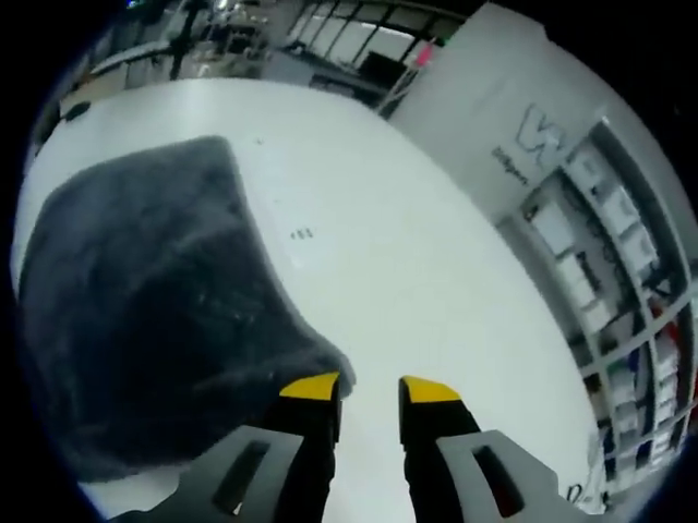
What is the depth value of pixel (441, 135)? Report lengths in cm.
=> It's about 203.1 cm away.
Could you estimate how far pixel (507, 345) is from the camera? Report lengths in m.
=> Approximately 0.308 m.
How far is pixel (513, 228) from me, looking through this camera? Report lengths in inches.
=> 72.3 in, roughly.
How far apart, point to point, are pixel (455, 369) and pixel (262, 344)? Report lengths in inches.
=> The distance is about 8.1 in.
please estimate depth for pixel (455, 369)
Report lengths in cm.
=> Depth: 23.2 cm.
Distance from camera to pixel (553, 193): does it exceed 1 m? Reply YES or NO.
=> YES
